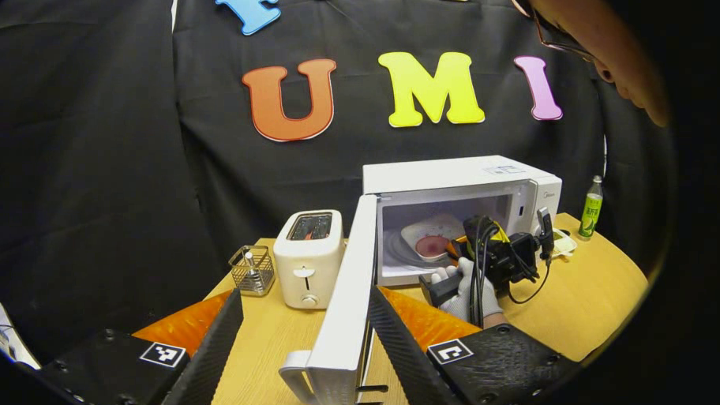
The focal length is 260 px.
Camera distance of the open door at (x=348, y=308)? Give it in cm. Roughly 15.3 centimeters.
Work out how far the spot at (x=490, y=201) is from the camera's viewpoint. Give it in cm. Around 51.3 centimeters.
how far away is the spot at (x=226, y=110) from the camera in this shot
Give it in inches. I'd say 26.2 inches.
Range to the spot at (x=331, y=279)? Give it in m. The spot at (x=331, y=279) sits about 0.413 meters away.
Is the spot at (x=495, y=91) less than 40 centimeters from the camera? No.
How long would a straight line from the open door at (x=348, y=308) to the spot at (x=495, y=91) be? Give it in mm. Around 901 millimeters.
